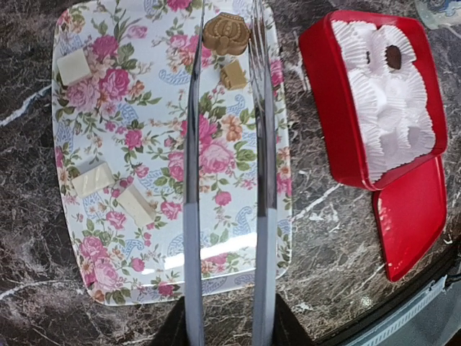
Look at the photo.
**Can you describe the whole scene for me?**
A flower-patterned tray sits on a dark, marbled surface with several pale blocks and a couple of brown pieces on it. Two long metal jaws reach over the tray towards a brown scalloped piece. To the right is an open red box holding white pleated paper cups, with a flat red piece that looks like its lid beside it.

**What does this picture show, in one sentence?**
A gripper with long metal jaws reaches over a floral tray of small pale and brown pieces, next to an open red box of white paper cups.

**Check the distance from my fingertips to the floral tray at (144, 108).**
0.176 m

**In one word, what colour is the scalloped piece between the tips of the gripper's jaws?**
Brown

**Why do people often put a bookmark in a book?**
It helps them find the page where they stopped reading.

